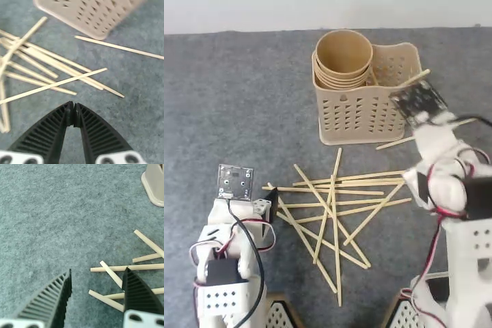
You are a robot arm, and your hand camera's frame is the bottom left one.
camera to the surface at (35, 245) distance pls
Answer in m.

0.171m

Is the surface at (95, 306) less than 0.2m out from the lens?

yes

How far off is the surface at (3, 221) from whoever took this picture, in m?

0.183m

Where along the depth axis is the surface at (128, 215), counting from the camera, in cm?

17.6cm

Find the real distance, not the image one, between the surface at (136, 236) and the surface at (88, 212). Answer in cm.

5.9cm

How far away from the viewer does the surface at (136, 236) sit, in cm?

16.6cm

